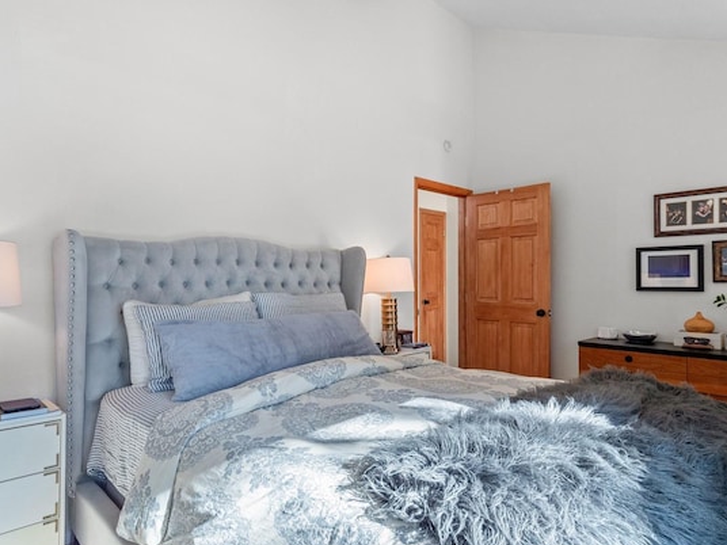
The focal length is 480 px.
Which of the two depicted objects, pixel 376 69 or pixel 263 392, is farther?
pixel 376 69

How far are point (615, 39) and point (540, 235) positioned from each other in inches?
65.5

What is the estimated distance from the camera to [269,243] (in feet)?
9.78

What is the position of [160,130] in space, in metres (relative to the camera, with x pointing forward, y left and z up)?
(2.53, 1.10, 0.77)

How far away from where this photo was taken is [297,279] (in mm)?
3077

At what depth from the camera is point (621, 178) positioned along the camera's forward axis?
3.97 metres

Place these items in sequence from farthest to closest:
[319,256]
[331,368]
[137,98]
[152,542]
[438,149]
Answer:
1. [438,149]
2. [319,256]
3. [137,98]
4. [331,368]
5. [152,542]

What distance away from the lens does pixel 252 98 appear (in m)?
2.96

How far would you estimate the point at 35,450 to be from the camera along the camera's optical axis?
5.80ft

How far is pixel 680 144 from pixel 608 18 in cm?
108

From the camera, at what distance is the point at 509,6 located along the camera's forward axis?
4.02 metres

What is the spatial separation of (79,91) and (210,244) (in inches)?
38.5

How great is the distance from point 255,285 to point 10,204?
127 centimetres

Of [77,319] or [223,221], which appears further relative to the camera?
[223,221]

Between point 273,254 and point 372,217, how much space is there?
1.10 meters

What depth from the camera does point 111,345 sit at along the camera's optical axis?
2221mm

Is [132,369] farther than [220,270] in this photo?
No

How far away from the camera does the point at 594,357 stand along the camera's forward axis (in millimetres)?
3761

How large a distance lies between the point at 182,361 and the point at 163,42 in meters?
1.76

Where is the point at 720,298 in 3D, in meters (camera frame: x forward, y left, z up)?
(3.43, -2.42, -0.18)

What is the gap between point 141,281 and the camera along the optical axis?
234 cm

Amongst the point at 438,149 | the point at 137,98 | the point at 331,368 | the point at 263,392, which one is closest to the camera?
the point at 263,392

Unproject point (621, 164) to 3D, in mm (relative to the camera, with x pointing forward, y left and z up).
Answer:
(3968, -2065, 870)
